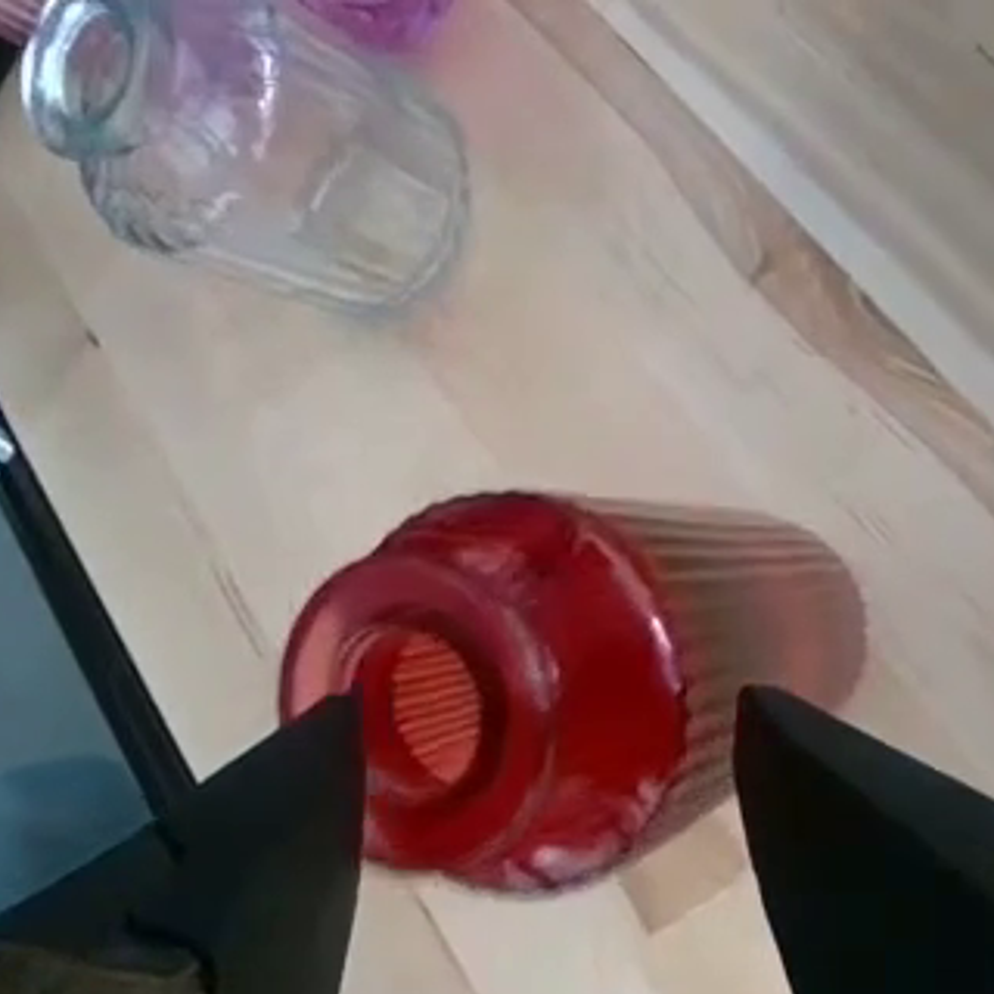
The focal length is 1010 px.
Input: Distance from the end of the fingers to the ribbed red vase at [545, 635], please. (in millimeters) A rough figure will do. Format: JSON
Output: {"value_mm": 12}
